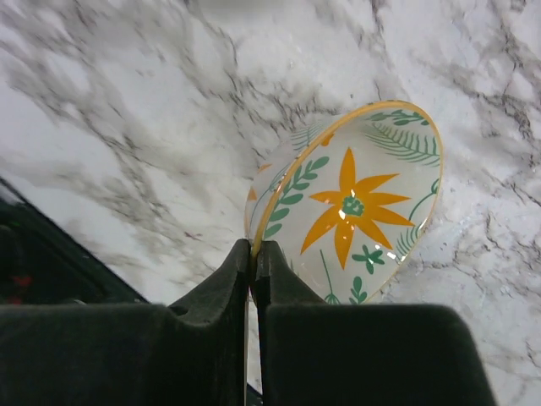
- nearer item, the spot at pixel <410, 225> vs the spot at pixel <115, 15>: the spot at pixel <410, 225>
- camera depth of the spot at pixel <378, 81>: 23.4 cm
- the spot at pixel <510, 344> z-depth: 26.7 cm
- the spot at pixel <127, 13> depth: 24.0 cm
